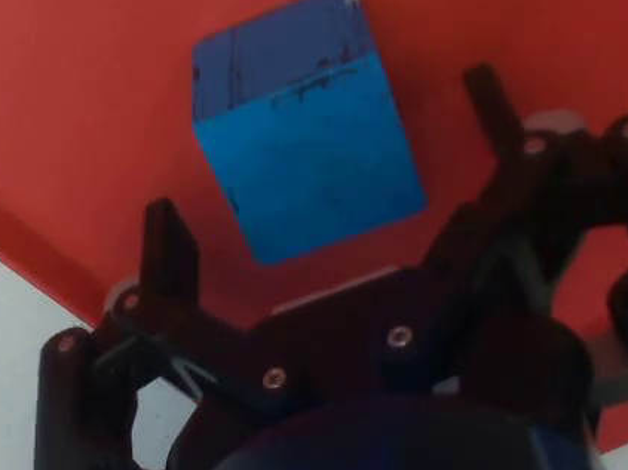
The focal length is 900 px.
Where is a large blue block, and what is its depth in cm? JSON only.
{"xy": [299, 128], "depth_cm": 22.7}
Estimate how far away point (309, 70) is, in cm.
22.3
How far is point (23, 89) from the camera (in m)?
0.279
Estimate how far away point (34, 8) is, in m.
0.263
